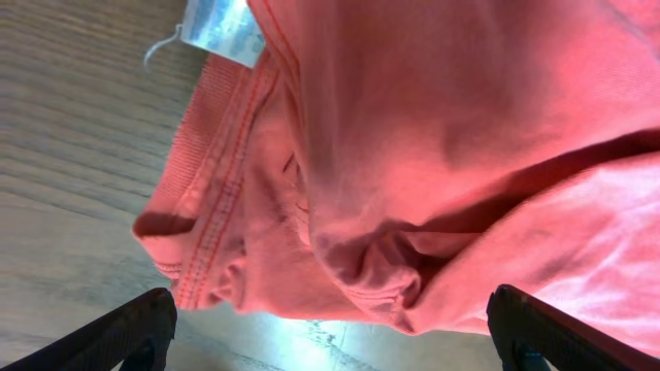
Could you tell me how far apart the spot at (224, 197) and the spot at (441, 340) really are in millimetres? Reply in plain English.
140 mm or so.

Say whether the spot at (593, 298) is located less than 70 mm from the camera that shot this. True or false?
false

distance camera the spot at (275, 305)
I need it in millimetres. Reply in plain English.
Close to 153 mm.

